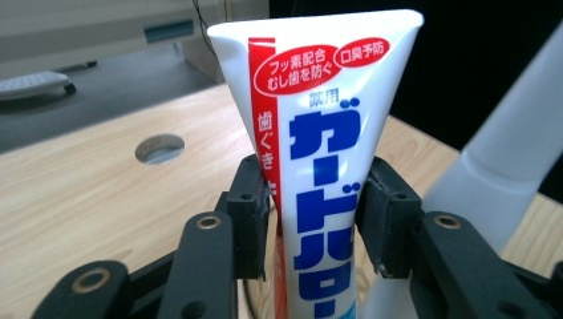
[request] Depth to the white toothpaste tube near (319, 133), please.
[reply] Estimated at 80 millimeters.
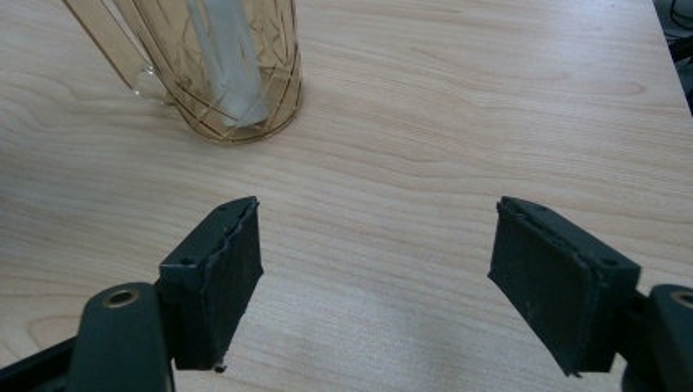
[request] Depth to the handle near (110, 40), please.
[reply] Estimated at 181 millimeters.
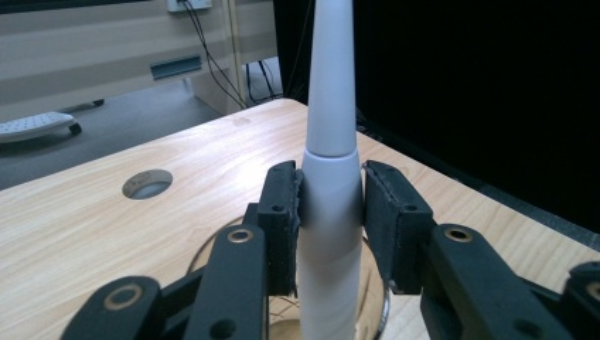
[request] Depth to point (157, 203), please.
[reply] Estimated at 295 millimeters.
